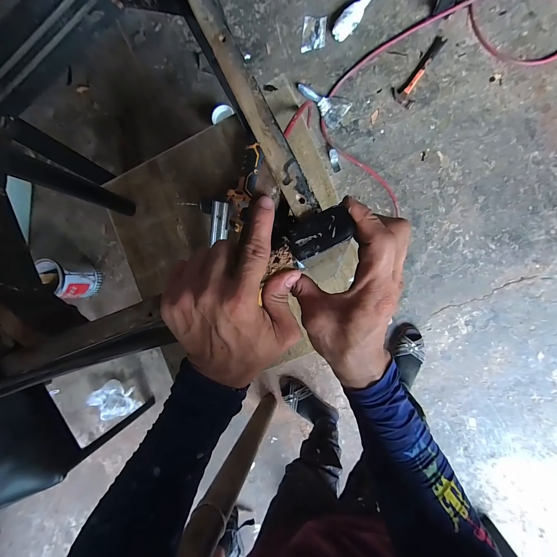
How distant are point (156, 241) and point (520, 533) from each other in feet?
5.412

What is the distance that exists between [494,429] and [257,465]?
945 mm

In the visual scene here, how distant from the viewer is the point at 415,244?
106.4cm

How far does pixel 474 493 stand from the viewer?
105.9 cm

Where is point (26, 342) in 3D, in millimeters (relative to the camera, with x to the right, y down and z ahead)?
(-259, 66, 287)

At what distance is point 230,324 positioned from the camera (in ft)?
0.676

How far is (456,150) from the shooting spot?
1043mm

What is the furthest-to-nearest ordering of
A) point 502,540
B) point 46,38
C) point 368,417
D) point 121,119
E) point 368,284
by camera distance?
1. point 121,119
2. point 502,540
3. point 46,38
4. point 368,417
5. point 368,284

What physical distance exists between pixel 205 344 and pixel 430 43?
1.428 m

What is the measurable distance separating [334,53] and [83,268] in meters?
1.373

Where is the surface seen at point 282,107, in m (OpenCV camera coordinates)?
(0.010, -0.408, 0.661)

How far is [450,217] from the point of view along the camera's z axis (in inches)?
41.12

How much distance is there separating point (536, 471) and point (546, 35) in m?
1.610

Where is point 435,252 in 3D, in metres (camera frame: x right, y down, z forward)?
(0.602, -0.100, 1.054)

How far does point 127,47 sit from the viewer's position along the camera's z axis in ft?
4.336

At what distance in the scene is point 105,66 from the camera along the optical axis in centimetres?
134.6

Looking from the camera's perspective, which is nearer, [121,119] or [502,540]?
[502,540]

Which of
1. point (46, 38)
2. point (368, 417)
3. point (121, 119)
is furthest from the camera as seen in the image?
point (121, 119)

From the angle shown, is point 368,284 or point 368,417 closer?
point 368,284

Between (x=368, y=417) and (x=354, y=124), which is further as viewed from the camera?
(x=354, y=124)

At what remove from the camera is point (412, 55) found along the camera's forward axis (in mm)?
1074

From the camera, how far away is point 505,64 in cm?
103.1

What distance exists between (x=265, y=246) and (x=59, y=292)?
4.078 ft
